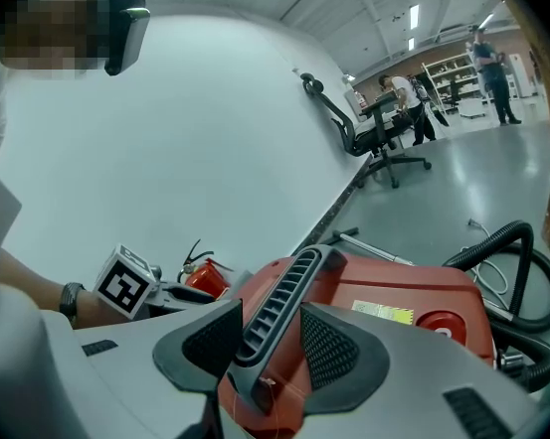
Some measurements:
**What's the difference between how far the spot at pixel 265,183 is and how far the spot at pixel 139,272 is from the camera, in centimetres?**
65.5 centimetres

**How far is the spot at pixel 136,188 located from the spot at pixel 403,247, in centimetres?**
114.1 centimetres

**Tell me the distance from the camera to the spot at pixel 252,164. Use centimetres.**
76.1 centimetres

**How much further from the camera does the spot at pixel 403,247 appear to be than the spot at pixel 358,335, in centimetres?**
50.3 centimetres

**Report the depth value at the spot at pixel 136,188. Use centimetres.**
44.8 centimetres

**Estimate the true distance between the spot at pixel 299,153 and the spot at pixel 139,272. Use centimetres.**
104.7 centimetres

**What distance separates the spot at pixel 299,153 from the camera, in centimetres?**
98.5 centimetres

